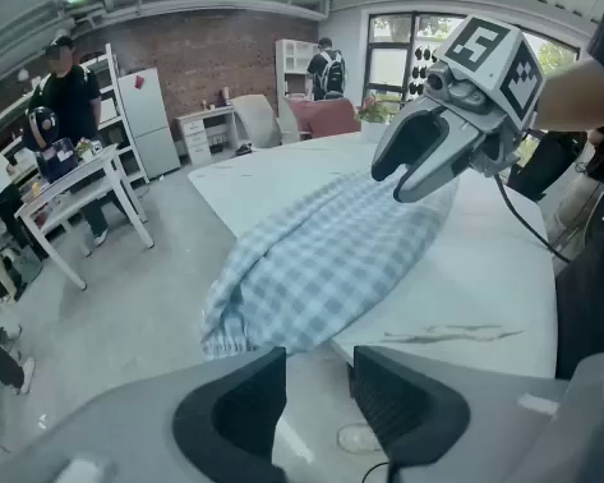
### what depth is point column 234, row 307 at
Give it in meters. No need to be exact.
0.20

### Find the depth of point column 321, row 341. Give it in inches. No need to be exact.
6

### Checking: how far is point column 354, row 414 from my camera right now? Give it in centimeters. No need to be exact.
60

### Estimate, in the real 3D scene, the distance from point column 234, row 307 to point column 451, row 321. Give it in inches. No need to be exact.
9

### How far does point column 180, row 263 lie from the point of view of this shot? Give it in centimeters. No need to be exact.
126

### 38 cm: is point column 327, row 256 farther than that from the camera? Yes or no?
No

